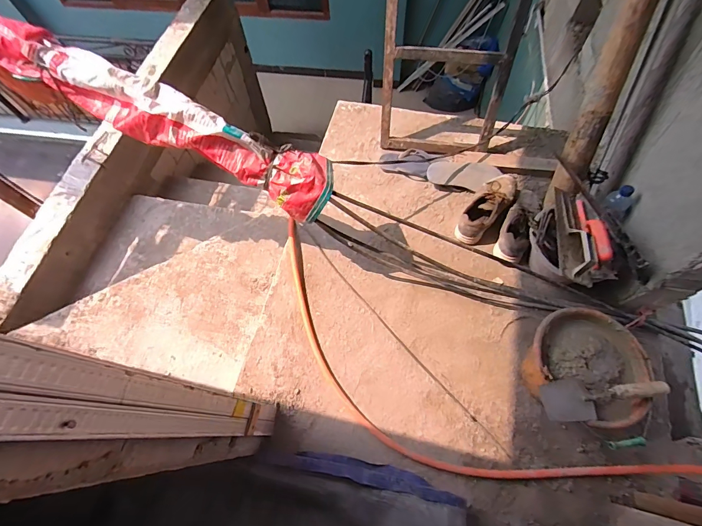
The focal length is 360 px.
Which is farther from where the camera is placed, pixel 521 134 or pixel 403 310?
pixel 521 134

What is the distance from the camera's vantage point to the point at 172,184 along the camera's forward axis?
2204 millimetres

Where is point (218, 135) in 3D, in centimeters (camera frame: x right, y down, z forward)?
(-33.1, -31.7, 89.6)

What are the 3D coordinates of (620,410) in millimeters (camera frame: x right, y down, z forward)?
(623, 341, 830)

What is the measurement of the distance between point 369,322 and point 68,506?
90.5 centimetres

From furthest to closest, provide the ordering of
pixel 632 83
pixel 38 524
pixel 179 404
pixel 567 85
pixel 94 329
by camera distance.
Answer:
pixel 567 85 > pixel 94 329 > pixel 632 83 > pixel 38 524 > pixel 179 404

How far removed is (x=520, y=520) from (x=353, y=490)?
42.8 cm

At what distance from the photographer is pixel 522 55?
7.348ft

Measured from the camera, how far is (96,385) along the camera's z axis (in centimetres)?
36.0

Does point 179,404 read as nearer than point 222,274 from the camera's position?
Yes

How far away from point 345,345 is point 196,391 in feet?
1.976

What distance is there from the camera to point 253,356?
1118 mm

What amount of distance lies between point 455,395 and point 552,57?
188.5cm

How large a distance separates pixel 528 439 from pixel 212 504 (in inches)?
34.49

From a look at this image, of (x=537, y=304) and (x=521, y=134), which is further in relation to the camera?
(x=521, y=134)

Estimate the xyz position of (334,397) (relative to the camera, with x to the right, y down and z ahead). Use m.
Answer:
(-0.049, 0.392, 1.048)

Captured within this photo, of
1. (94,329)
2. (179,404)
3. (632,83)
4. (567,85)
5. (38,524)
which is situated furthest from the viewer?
(567,85)

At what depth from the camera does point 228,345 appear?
1309mm

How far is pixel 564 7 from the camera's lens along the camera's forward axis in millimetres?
1805

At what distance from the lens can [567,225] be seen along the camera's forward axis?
103.3 centimetres

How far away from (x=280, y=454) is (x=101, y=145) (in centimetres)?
162.8

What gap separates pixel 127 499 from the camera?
2.977 ft

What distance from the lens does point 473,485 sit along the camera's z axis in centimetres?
96.7
